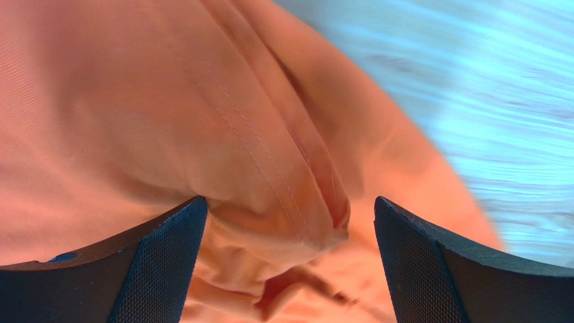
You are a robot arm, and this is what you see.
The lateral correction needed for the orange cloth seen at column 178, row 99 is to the left.
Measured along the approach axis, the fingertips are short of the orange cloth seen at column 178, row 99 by 20 millimeters.
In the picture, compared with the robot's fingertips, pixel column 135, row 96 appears higher.
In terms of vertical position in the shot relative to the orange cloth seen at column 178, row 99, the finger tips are further down.
